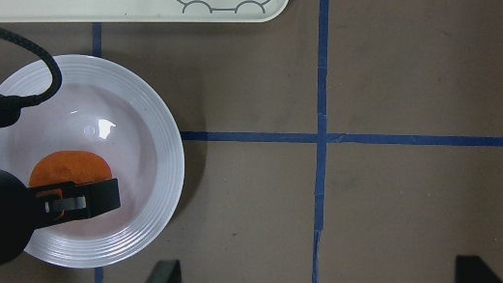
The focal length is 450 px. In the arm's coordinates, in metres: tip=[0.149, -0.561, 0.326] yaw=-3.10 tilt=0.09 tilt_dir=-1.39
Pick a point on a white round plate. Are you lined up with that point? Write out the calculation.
White round plate: at (104, 111)
Where the gripper would land: (300, 156)
Gap right in the picture ≈ -0.208 m
Gap up in the picture ≈ 0.054 m
Picture right, in the arm's axes = (cos(yaw), sin(yaw)) = (cos(-3.10), sin(-3.10)) = (-0.999, -0.042)
Picture up, in the arm's axes = (-sin(yaw), cos(yaw)) = (0.042, -0.999)
Move = gap right × picture right + gap up × picture up = -0.208 × (-0.999, -0.042) + 0.054 × (0.042, -0.999) = (0.210, -0.045) m
Target = tip + move = (0.149, -0.561) + (0.210, -0.045) = (0.359, -0.606) m
Distance to move = √(0.210² + (-0.045)²) = 0.215 m
Lined up (within 0.02 m)? 0.215 ≥ 0.02, so no
